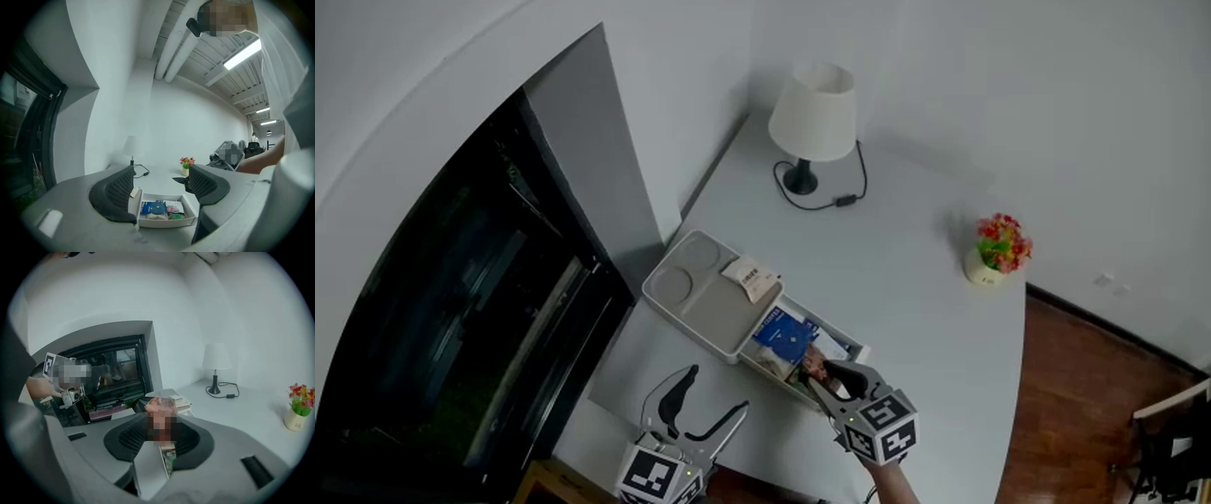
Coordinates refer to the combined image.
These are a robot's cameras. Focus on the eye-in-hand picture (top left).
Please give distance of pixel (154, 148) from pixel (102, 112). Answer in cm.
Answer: 89.6 centimeters
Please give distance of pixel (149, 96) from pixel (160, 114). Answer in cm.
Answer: 36.4 centimeters
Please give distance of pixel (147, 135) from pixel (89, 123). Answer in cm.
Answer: 89.4 centimeters
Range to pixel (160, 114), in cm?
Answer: 129.5 centimeters
